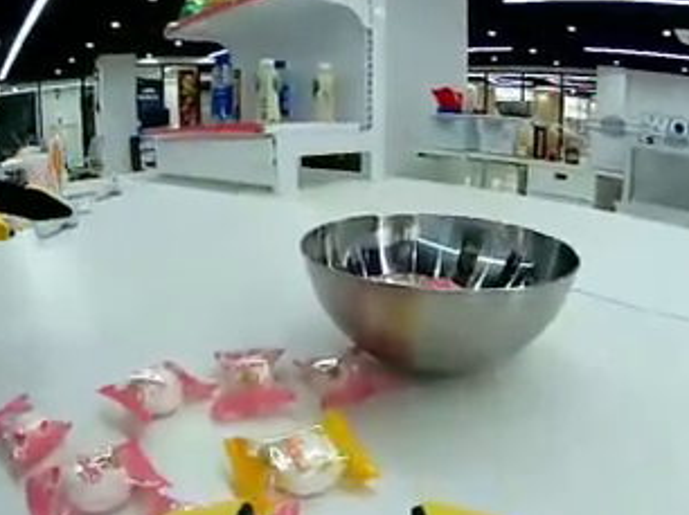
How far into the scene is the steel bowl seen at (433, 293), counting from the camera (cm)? around 24.7 centimeters
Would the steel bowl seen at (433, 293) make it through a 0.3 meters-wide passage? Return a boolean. true
